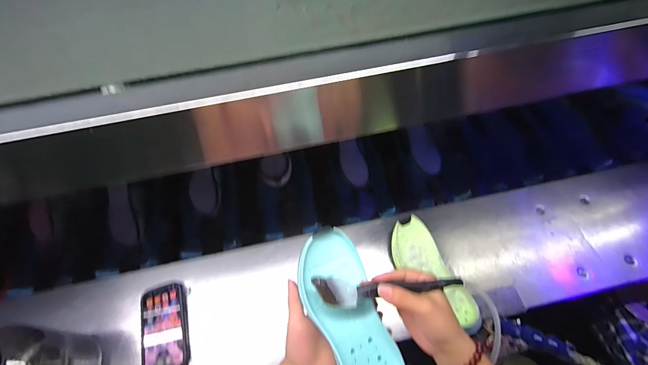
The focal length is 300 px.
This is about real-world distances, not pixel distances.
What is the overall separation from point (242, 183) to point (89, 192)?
372mm

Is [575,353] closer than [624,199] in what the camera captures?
Yes

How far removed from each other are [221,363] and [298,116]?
48.5 centimetres

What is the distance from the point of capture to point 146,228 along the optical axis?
0.725 metres

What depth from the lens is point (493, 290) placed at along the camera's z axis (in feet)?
1.913

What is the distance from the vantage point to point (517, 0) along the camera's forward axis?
0.359 metres

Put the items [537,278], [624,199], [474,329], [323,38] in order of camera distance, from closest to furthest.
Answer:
[323,38] → [474,329] → [537,278] → [624,199]

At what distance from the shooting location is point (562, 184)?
0.717 metres

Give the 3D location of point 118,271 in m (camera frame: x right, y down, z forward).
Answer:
(-0.477, 0.207, 0.694)

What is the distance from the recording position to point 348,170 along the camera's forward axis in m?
0.778

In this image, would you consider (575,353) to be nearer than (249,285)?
Yes

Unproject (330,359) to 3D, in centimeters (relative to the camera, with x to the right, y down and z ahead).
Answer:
(0.8, 21.5, 36.4)

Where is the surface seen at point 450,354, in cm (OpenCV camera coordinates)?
(13.6, 18.6, 32.2)

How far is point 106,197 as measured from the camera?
73.0cm

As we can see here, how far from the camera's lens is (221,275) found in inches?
24.52

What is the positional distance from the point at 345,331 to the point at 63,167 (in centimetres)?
58.9

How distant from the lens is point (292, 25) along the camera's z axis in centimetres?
35.4

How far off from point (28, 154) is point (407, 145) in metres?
0.772

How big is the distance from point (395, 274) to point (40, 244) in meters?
0.855

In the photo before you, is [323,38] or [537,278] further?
[537,278]

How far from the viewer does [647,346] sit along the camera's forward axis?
2.060ft

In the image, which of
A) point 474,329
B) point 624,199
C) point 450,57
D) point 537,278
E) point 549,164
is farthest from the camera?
point 549,164

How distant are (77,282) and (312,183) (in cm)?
58.3
